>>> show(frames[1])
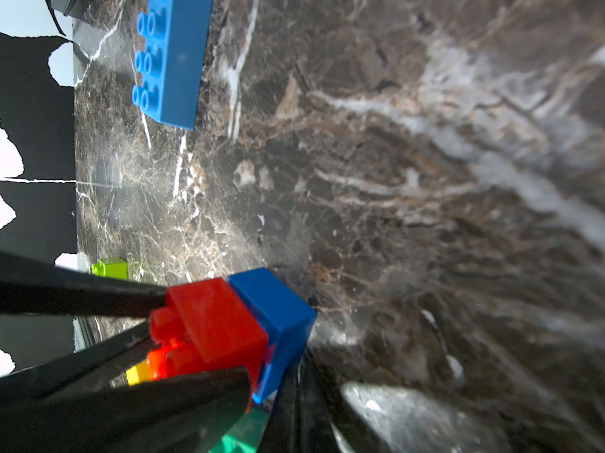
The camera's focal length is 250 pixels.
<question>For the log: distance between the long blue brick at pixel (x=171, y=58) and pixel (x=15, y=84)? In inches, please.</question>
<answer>20.2</answer>
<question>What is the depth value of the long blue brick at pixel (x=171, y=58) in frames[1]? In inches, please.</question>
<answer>5.0</answer>
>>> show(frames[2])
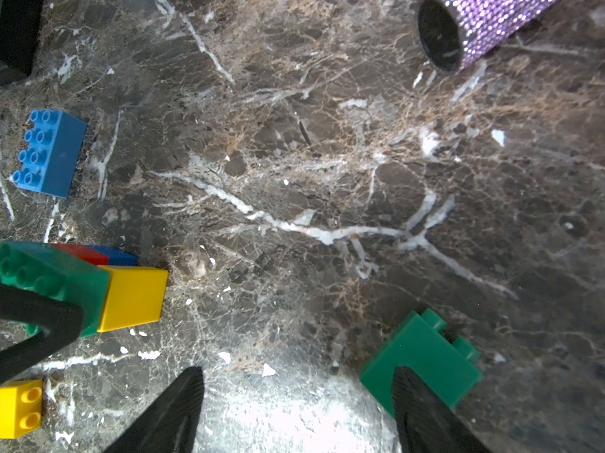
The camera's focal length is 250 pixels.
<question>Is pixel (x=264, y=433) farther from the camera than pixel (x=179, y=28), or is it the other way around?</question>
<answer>pixel (x=179, y=28)</answer>
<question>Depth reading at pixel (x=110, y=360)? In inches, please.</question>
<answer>6.8</answer>
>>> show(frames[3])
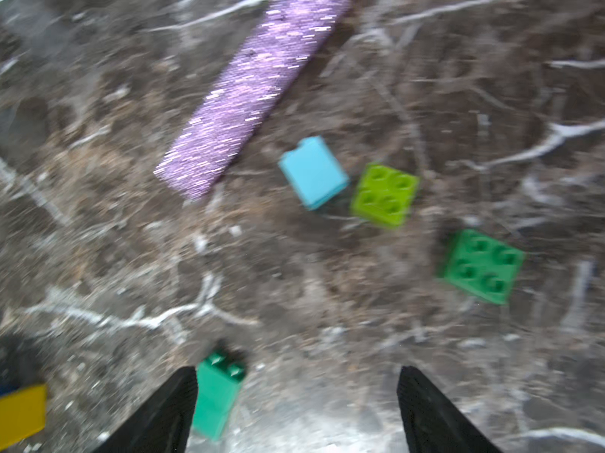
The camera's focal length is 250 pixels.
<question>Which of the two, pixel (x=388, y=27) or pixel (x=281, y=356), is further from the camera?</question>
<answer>pixel (x=388, y=27)</answer>
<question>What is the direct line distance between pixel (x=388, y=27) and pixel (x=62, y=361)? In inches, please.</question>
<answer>14.8</answer>
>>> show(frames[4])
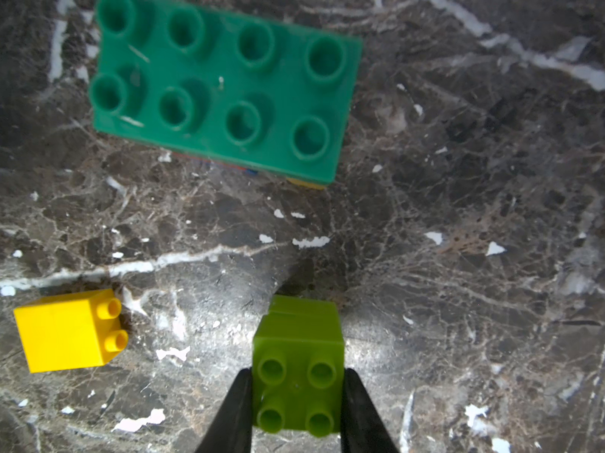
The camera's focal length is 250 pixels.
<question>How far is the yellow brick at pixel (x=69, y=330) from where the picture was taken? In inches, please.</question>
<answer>4.5</answer>
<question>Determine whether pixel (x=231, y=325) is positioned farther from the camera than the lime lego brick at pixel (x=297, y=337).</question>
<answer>yes</answer>
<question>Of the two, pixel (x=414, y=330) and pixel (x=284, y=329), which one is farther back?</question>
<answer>pixel (x=414, y=330)</answer>
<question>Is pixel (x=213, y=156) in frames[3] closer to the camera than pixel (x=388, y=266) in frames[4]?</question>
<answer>no</answer>
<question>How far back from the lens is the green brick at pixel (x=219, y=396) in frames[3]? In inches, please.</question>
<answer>6.6</answer>
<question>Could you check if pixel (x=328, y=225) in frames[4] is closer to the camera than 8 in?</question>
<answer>yes</answer>
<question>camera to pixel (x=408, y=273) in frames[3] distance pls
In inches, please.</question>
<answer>7.0</answer>
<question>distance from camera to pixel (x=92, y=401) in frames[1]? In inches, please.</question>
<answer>1.6</answer>
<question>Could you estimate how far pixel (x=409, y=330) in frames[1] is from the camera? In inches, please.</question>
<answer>2.8</answer>
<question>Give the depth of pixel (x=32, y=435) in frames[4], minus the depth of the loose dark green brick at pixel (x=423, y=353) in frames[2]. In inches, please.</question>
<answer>1.2</answer>
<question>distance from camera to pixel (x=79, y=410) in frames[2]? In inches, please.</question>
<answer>6.8</answer>
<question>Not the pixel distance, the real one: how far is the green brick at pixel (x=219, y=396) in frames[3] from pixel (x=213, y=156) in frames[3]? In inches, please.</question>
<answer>6.1</answer>
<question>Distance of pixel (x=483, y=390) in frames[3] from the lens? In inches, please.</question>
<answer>6.3</answer>
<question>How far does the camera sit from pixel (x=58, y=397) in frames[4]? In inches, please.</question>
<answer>5.4</answer>
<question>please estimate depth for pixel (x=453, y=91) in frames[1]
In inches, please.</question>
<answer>2.5</answer>
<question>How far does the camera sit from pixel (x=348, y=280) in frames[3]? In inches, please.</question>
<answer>7.2</answer>
